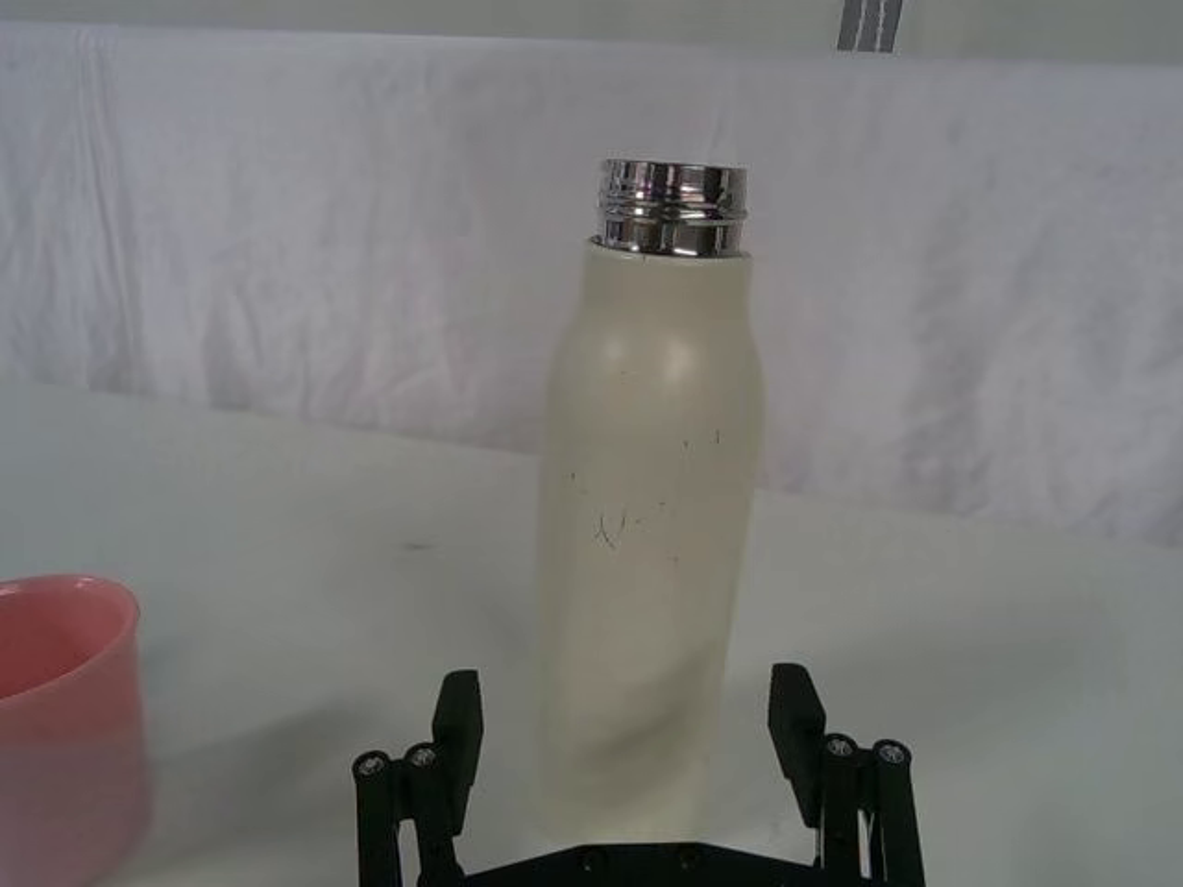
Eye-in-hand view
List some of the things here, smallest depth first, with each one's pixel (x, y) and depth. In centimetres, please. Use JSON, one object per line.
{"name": "cream metal bottle", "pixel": [653, 427], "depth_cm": 18.5}
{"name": "pink plastic cup", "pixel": [74, 780], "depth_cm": 21.5}

